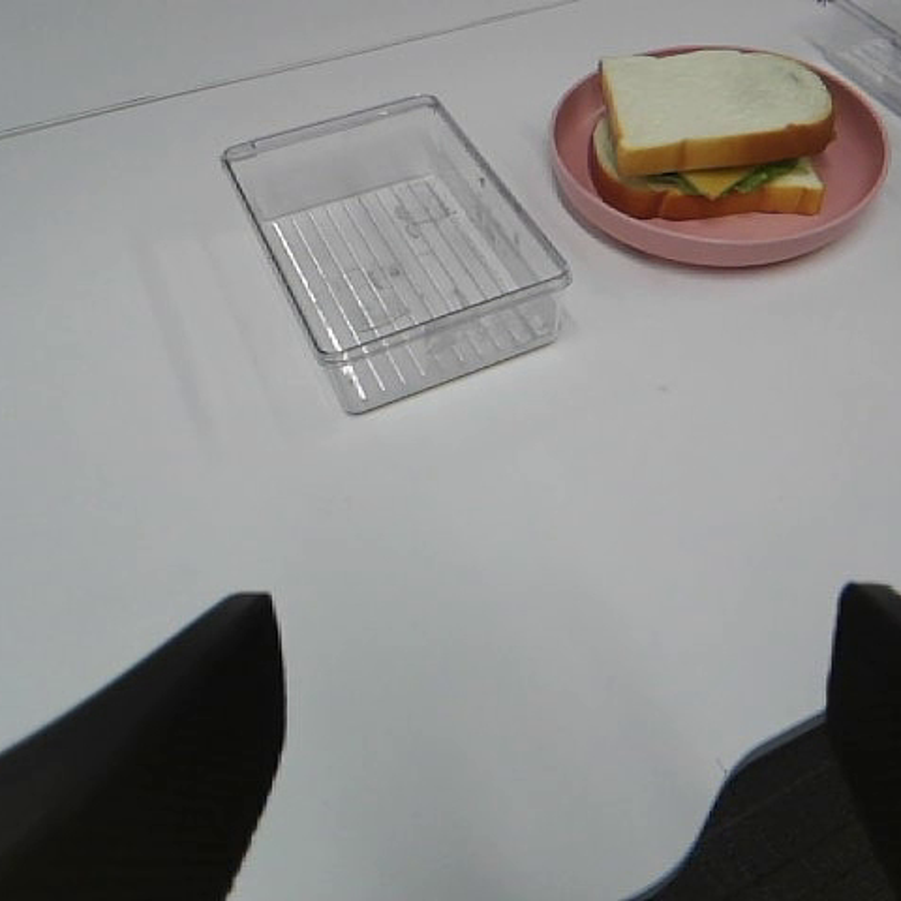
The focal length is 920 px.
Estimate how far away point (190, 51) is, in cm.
70.1
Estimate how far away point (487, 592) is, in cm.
40.4
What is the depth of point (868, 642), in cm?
10.8
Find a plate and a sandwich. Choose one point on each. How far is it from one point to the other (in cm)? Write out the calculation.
Plate: at (751, 239), depth: about 55.2 cm
Sandwich: at (710, 132), depth: about 53.4 cm
Offset in the image plane: about 6.4 cm
Depth offset = 55.2 - 53.4 = 1.8 cm
Distance = sqrt(offset in the image plane^2 + depth offset^2) = sqrt(6.4^2 + 1.8^2) = 6.6 cm
